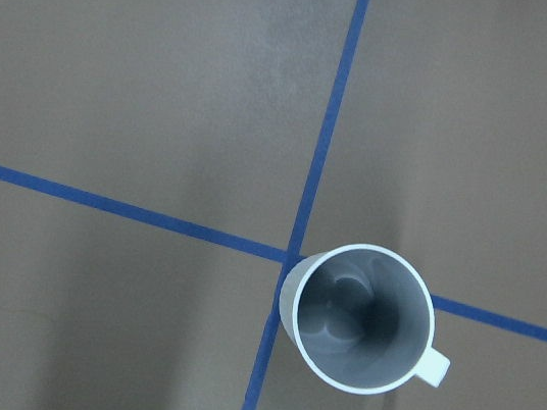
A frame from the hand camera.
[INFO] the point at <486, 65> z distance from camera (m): 0.398
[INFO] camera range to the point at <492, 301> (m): 0.375
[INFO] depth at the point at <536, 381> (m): 0.370
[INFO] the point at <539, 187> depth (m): 0.391
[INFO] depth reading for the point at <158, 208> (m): 0.356
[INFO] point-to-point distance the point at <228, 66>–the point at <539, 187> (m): 0.274
